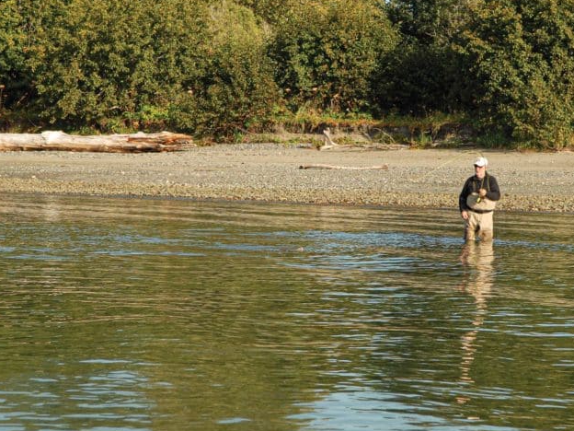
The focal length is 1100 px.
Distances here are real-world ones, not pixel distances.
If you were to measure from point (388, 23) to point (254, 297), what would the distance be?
3316 cm

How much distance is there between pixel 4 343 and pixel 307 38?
34750mm

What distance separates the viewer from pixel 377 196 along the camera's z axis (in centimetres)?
2910

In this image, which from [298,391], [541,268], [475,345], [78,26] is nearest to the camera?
[298,391]

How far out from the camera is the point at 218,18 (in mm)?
49378

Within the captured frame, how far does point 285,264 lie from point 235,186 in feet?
48.4

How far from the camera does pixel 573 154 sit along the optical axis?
122 feet

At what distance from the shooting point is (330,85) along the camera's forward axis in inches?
1756

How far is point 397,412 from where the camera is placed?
8.67 meters

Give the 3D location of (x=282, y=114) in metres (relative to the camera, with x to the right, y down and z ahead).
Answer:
(-0.16, -4.01, 43.85)

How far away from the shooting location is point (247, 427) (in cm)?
816

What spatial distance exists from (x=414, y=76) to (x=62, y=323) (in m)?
33.5

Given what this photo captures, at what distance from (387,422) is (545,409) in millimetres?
1339

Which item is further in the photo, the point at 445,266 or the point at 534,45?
the point at 534,45

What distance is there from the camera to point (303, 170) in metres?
35.2

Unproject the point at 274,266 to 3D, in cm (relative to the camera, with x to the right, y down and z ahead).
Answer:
(-19, 79, 1702)

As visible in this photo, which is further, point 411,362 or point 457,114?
point 457,114

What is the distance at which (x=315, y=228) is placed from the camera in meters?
22.3

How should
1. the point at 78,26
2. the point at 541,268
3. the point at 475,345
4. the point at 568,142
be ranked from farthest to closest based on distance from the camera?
the point at 78,26
the point at 568,142
the point at 541,268
the point at 475,345

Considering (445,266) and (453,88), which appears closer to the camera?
(445,266)

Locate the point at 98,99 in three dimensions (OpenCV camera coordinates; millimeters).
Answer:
(-7678, -4753, 45113)

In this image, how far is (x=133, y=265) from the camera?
56.1 ft

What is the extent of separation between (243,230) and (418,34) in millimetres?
27870
